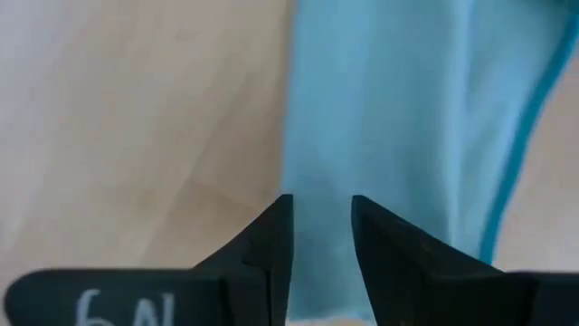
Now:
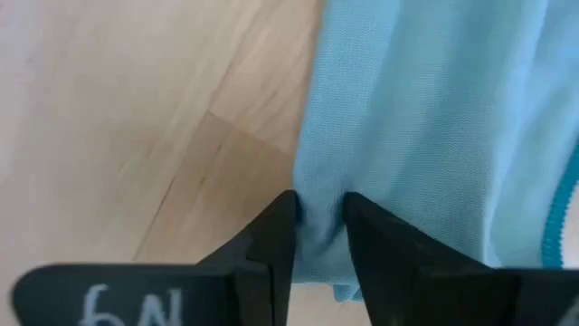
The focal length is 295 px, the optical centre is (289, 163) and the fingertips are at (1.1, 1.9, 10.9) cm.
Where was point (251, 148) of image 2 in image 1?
[227, 206]
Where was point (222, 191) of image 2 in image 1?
[202, 238]
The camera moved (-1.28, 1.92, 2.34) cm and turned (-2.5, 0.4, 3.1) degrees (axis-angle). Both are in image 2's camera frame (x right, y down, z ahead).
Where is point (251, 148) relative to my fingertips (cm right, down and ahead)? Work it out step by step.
In image 1: (227, 206)
Lens distortion: small
With the camera's turn undone = (227, 206) rotated by (2.5, -0.4, -3.1) degrees = (227, 196)
Shift in y = 196 - 148 = 48 px
Pixels from centre = 196 - 163 = 33 px
Depth = (focal length * move down - pixels from centre * move ahead) / shift = (295 * 1.92 - 33 * 2.34) / 48 = (566.4 - 77.22) / 48 = 489.18 / 48 = 10.2 cm
Right of the camera = (x - centre x) * depth / focal length = (251 - 289) * 10.2 / 295 = -1.3 cm
Down from the camera = (y - centre y) * depth / focal length = (148 - 163) * 10.2 / 295 = -0.5 cm
Offset = (right, down, depth) - fingertips = (-1.3, -0.5, 10.2) - (1.1, 1.9, 10.9) = (-2.4, -2.4, -0.7) cm
Would the fingertips close on that exact spot? no
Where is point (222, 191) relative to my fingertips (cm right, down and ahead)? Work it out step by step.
In image 1: (202, 238)
Lens distortion: small
With the camera's turn undone = (202, 238) rotated by (2.5, -0.4, -3.1) degrees = (204, 229)
Shift in y = 229 - 191 = 38 px
Pixels from centre = 229 - 163 = 66 px
Depth = (focal length * move down - pixels from centre * move ahead) / shift = (295 * 1.92 - 66 * 2.34) / 38 = (566.4 - 154.44) / 38 = 411.96 / 38 = 10.8 cm
Right of the camera = (x - centre x) * depth / focal length = (222 - 289) * 10.8 / 295 = -2.5 cm
Down from the camera = (y - centre y) * depth / focal length = (191 - 163) * 10.8 / 295 = 1.0 cm
Offset = (right, down, depth) - fingertips = (-2.5, 1.0, 10.8) - (1.1, 1.9, 10.9) = (-3.6, -0.9, -0.1) cm
Would the fingertips close on that exact spot? maybe
